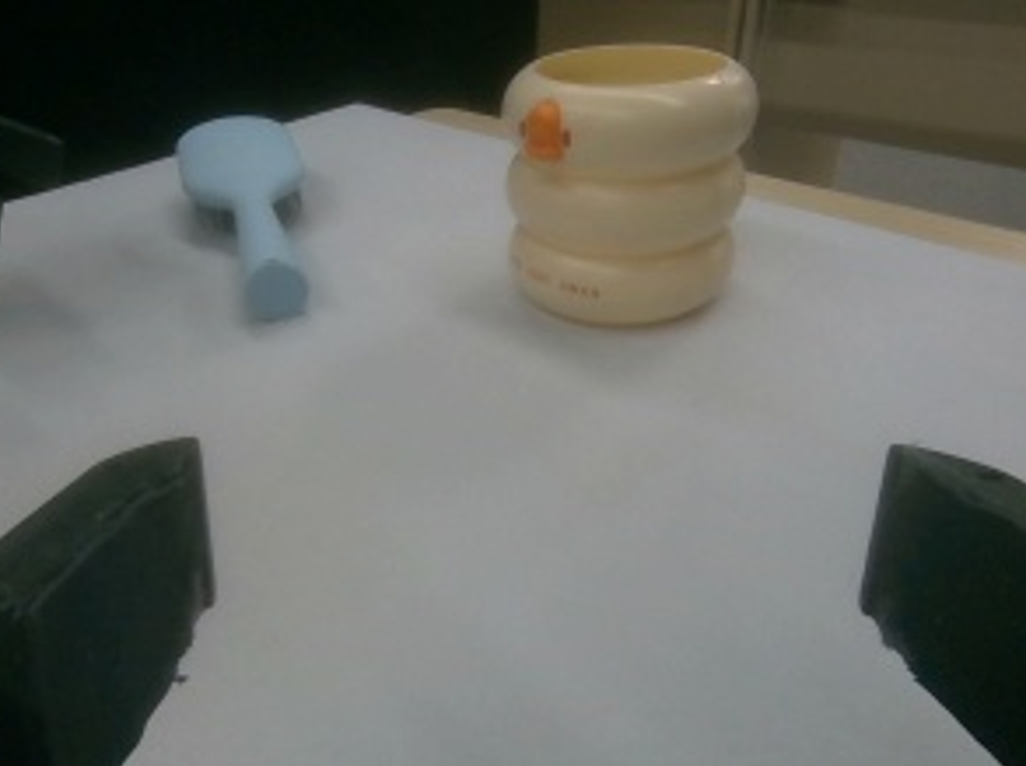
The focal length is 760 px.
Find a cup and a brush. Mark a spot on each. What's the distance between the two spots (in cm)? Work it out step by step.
Cup: at (628, 180), depth: about 29.6 cm
Brush: at (246, 201), depth: about 40.6 cm
Gap across the image: about 18.2 cm
Depth gap = 40.6 - 29.6 = 11.0 cm
Total distance = sqrt(gap across the image^2 + depth gap^2) = sqrt(18.2^2 + 11.0^2) = 21.3 cm
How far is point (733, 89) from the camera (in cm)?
29.1
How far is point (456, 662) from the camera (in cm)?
20.3
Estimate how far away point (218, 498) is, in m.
0.261
